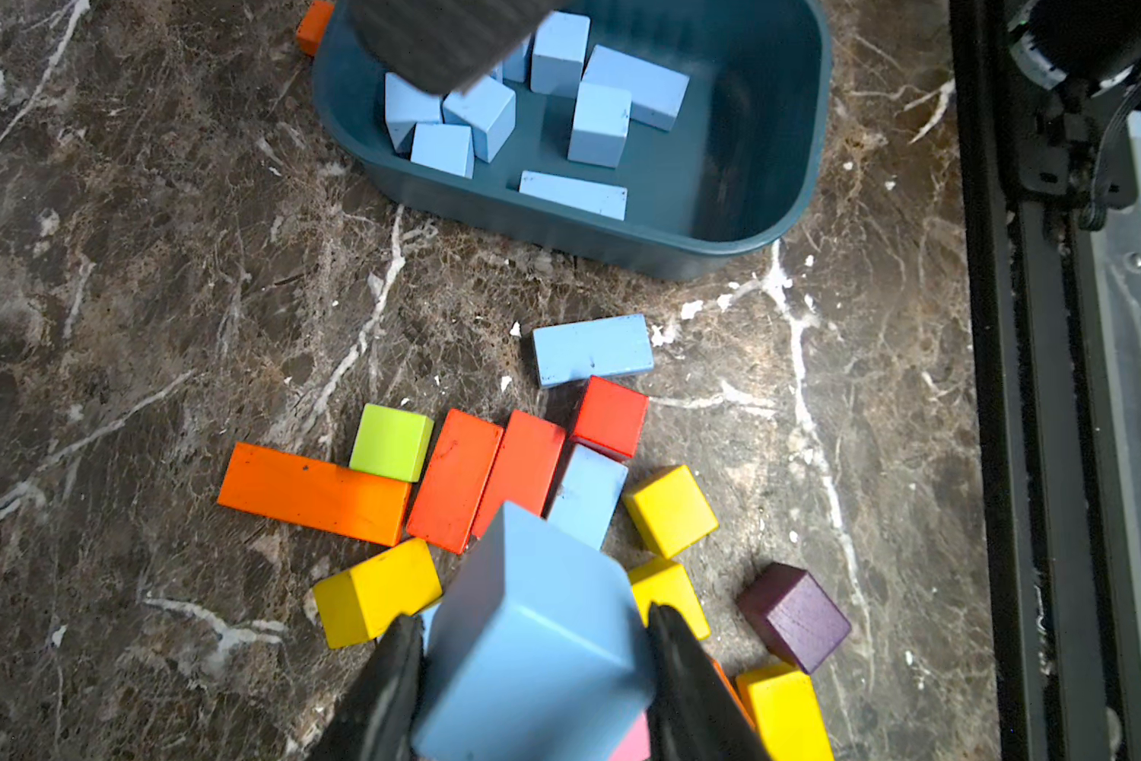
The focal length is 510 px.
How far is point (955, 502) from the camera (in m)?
0.265
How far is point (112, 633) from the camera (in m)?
0.243
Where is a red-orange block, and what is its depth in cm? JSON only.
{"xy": [446, 502], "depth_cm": 24.7}
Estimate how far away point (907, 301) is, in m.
0.293
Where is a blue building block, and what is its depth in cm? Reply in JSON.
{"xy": [654, 84], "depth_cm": 30.4}
